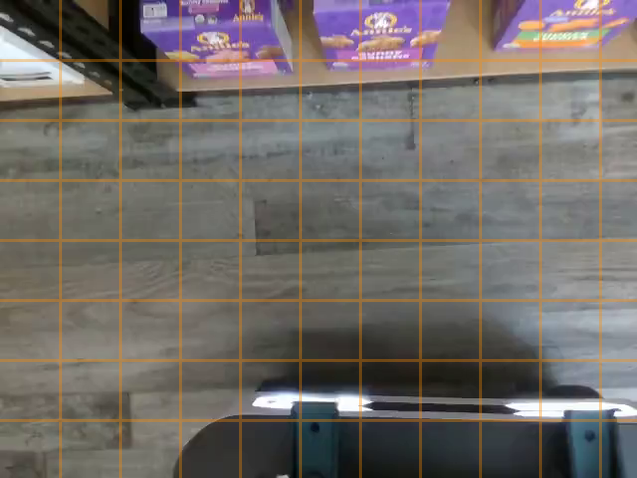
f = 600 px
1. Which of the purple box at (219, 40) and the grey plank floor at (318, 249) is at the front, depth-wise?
The purple box is in front.
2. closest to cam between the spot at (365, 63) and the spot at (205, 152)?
That's the spot at (365, 63).
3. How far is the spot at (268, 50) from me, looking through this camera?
That's 0.701 m.
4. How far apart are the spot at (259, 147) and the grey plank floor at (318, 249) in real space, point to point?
Roughly 0.176 m.
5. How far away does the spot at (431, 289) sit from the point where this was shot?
I'd say 0.864 m.
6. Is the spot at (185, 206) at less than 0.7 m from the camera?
No
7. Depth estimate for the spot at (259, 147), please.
The camera is 0.892 m from the spot at (259, 147).
